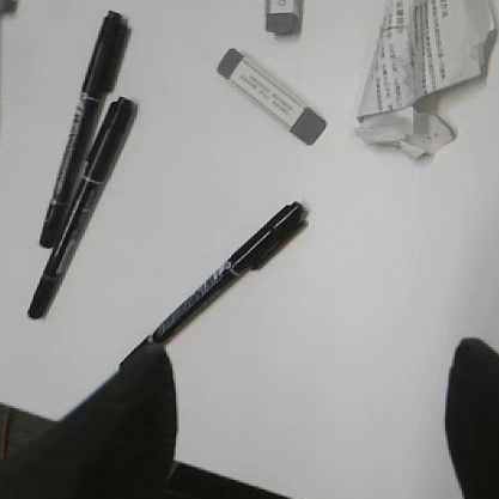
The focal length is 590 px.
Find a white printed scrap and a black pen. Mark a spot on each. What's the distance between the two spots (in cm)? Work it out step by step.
White printed scrap: at (433, 41), depth ~ 26.3 cm
Black pen: at (104, 152), depth ~ 32.9 cm
Gap across the image ~ 17.5 cm
Depth gap = 32.9 - 26.3 = 6.6 cm
Distance = sqrt(gap across the image**2 + depth gap**2) = sqrt(17.5**2 + 6.6**2) = 18.7 cm
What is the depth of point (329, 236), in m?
0.303
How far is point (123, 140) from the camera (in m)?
0.337
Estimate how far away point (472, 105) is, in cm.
28.2
